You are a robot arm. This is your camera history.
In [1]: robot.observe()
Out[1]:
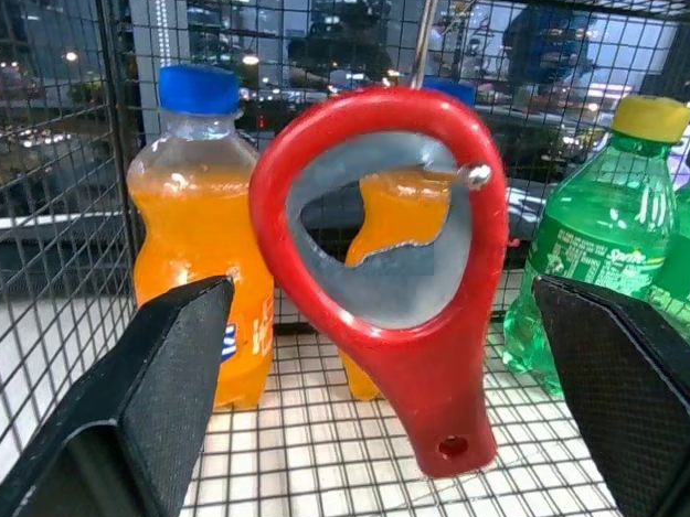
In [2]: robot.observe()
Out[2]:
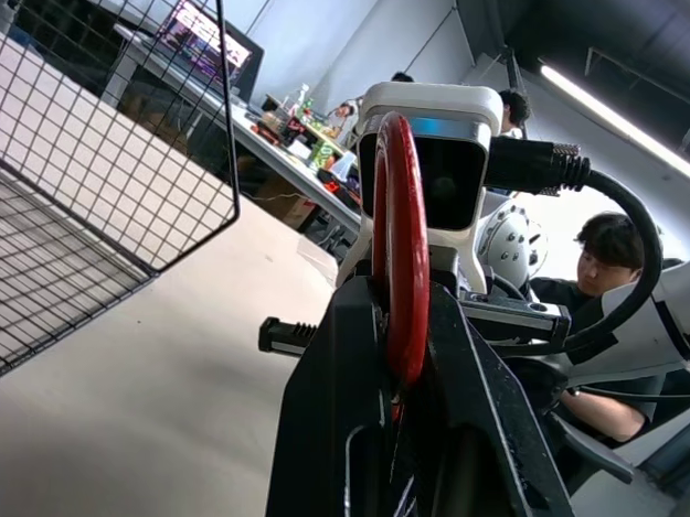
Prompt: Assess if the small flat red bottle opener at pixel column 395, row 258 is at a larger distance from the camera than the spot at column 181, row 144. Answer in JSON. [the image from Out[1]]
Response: {"estimate": false}

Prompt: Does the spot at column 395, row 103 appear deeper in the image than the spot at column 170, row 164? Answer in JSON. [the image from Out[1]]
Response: {"estimate": false}

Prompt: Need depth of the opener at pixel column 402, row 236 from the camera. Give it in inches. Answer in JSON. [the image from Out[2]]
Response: {"estimate_in": 2.5}

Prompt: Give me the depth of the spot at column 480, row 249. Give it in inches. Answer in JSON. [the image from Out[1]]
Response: {"estimate_in": 3.1}

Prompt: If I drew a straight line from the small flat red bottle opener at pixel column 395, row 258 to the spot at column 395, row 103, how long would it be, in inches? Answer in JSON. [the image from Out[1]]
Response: {"estimate_in": 1.2}

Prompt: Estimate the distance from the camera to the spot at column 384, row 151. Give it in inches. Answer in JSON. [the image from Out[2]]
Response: {"estimate_in": 2.9}

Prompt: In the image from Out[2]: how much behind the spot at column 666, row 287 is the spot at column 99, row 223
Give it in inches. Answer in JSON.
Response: {"estimate_in": 1.9}

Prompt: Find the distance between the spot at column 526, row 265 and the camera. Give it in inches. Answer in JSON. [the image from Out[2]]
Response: {"estimate_in": 10.9}

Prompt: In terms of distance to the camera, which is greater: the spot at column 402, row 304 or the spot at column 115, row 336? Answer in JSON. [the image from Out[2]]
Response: {"estimate": "spot at column 115, row 336"}

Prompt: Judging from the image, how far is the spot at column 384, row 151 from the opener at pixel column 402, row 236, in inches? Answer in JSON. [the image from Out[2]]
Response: {"estimate_in": 0.7}

